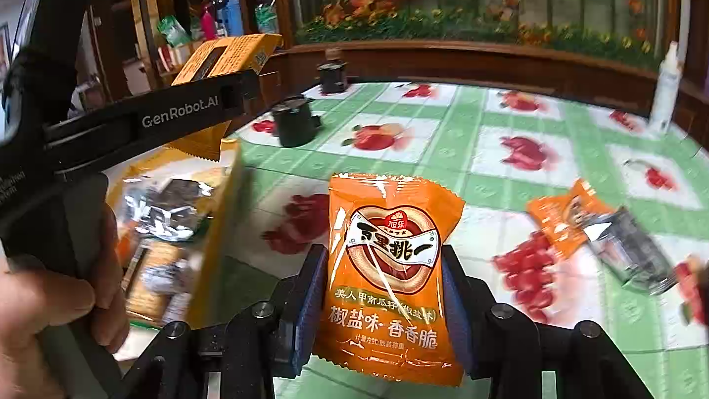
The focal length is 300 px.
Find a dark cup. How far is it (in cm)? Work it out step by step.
Pixel: (295, 123)
Edges: (274, 133), (312, 112)
Span in pixels = √((312 − 274)² + (133 − 112)²) = 43 px
Physical span ≈ 6.2 cm
Distance from the camera = focal length × physical span ÷ span in pixels = 300 × 6.2 ÷ 43 = 43.3 cm
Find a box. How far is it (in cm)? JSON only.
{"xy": [220, 227], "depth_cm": 23.3}
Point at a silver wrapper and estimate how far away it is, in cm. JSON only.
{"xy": [626, 247], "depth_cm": 18.2}
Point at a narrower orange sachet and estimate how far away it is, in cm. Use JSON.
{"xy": [389, 286], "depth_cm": 9.9}
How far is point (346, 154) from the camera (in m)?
0.39
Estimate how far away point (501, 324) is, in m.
0.07
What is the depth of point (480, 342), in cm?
6.5
